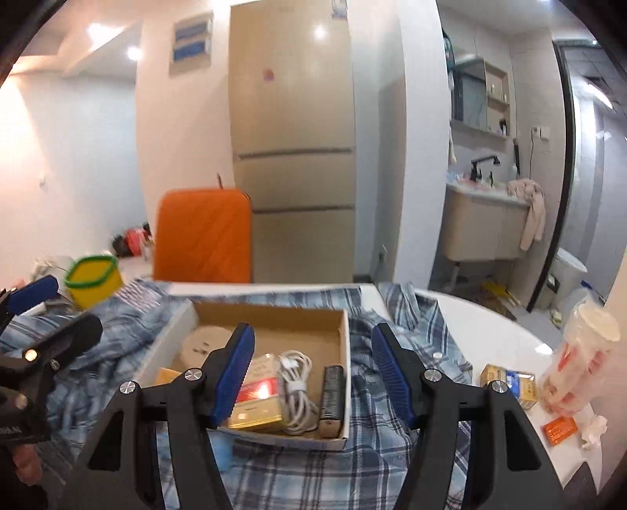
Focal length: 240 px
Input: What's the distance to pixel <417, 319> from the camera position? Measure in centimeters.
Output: ~33.8 cm.
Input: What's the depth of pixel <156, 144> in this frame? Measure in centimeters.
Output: ~125.9 cm.
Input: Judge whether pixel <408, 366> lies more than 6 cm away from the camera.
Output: Yes.
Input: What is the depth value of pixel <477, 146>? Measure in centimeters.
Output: ~128.1 cm.
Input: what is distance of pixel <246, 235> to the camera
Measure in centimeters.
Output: ~47.1 cm.
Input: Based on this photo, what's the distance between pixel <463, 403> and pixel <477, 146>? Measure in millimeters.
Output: ~1895 mm.
